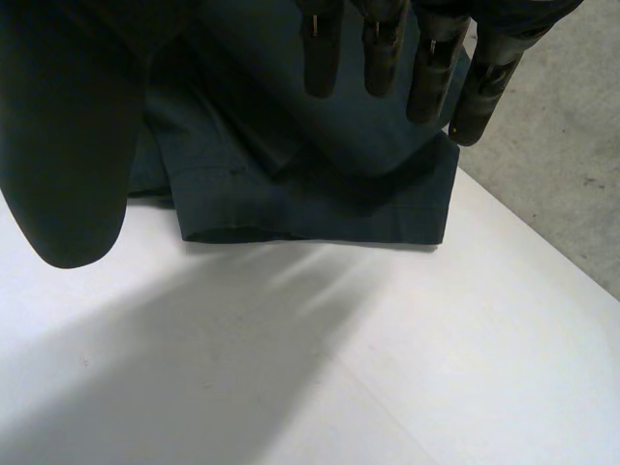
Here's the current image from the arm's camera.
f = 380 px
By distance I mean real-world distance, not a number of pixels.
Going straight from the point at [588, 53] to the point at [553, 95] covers 6.3 centimetres.
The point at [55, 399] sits 12.9 centimetres from the camera.
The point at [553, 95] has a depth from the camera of 56.6 centimetres.
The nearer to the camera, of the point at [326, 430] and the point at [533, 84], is the point at [326, 430].
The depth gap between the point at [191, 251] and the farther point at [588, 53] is 32.2 centimetres.
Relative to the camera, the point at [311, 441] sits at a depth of 16.5 centimetres.
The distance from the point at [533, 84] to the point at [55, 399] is 68.1 centimetres.
